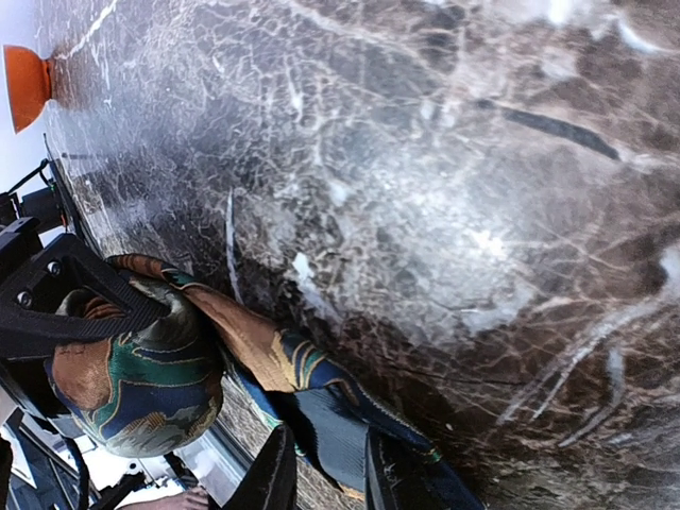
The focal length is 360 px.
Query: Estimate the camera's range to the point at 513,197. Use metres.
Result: 0.048 metres.
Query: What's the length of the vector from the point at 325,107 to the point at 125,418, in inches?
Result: Looks like 4.4 inches.
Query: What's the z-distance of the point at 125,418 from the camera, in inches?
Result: I'd say 3.9 inches.
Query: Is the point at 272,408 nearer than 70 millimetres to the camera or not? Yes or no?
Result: no
